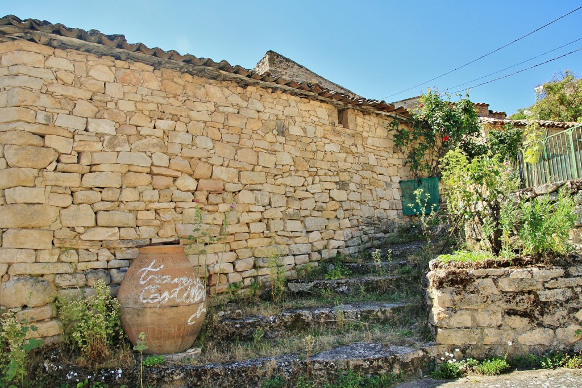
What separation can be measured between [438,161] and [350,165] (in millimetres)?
2192

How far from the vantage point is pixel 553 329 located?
151 inches

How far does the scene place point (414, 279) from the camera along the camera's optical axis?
17.2ft

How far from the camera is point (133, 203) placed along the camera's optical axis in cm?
471

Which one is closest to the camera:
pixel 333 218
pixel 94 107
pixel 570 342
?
pixel 570 342

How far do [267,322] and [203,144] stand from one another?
249 cm

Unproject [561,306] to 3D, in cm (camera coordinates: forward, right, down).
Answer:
(388, 266, 111)

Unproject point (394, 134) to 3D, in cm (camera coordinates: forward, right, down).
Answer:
(780, 204, -117)

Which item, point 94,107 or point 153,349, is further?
point 94,107

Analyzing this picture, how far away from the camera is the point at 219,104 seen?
5602 millimetres

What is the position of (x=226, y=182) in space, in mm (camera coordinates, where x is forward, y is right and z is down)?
(5473, -895, -158)

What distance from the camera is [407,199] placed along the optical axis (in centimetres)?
769

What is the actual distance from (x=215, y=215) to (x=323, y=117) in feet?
8.88

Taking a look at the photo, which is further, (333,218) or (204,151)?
(333,218)

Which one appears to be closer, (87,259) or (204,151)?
(87,259)

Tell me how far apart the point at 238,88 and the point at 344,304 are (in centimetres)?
339

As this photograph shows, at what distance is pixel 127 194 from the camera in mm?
4676

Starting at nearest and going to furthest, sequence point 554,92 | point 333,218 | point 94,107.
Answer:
point 94,107
point 333,218
point 554,92

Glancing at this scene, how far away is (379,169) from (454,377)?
174 inches

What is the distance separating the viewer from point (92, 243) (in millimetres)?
4422

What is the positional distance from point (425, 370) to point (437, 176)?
5010 millimetres

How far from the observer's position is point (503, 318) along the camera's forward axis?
387cm

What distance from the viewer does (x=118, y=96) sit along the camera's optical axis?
483 cm
